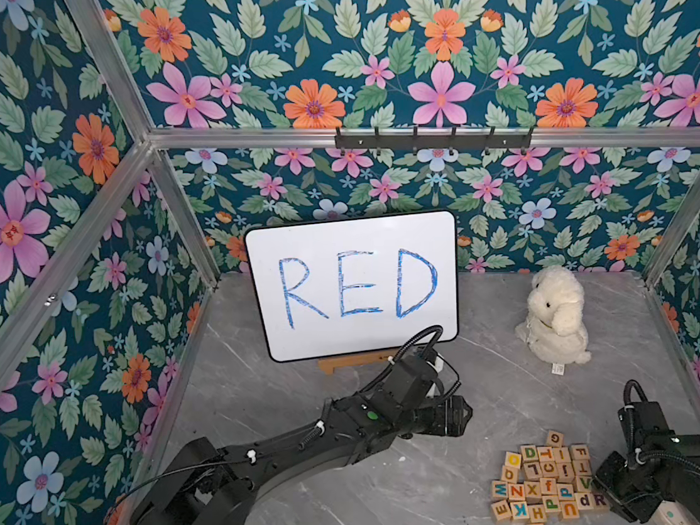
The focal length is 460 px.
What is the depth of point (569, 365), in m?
1.04
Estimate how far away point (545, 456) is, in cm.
88.1
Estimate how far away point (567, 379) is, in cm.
102.9
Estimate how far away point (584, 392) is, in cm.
100.4
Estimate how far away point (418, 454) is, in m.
0.92
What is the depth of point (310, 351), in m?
0.99
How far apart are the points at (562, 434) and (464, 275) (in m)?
0.51
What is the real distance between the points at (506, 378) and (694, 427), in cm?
39.8
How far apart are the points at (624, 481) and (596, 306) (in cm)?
55.4
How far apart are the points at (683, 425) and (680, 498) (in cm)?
47.0
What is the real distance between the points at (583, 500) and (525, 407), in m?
0.21
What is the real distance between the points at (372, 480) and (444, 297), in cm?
39.7
